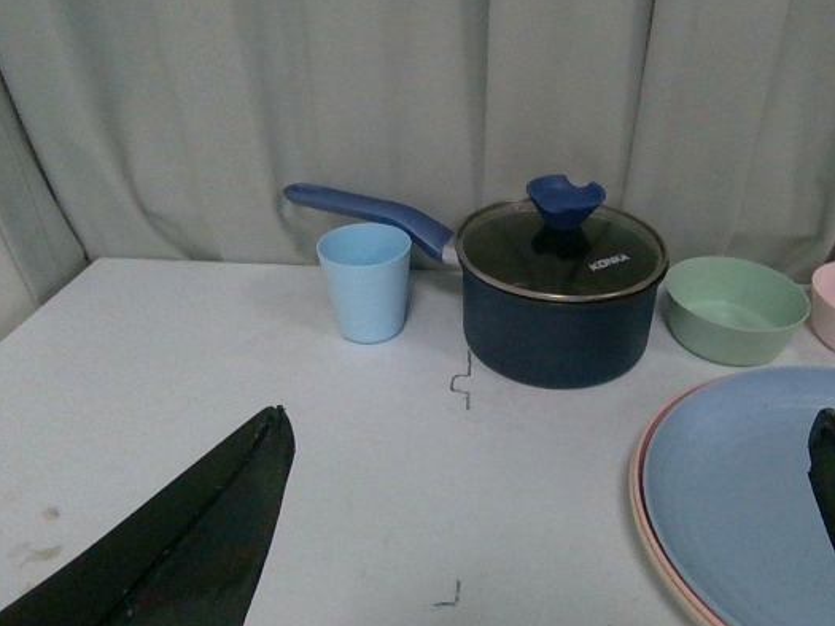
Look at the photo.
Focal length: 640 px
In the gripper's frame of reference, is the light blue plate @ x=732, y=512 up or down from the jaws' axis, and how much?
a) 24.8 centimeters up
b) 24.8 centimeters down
b
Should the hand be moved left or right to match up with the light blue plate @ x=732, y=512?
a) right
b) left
a
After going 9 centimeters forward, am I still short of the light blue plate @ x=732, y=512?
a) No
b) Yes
b
